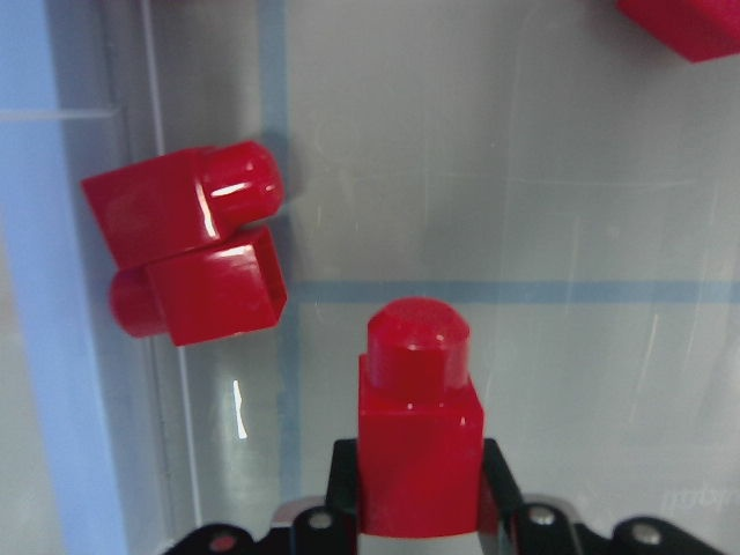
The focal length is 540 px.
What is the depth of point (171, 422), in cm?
22.5
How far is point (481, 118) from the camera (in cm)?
19.7
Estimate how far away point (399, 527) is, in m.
0.110
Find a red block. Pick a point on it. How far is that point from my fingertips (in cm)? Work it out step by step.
Where the fingertips would meet: at (414, 471), depth ≈ 16.0 cm
Red block: at (420, 438), depth ≈ 13.1 cm
Ahead = object depth − fingertip depth = 13.1 − 16.0 = -2.9 cm
Right of the fingertips ≈ -0.1 cm
Down from the fingertips ≈ -1.9 cm
Straight-line distance = √(ahead² + right² + down²) = √((-2.9)² + (-0.1)² + (-1.9)²) = 3.5 cm
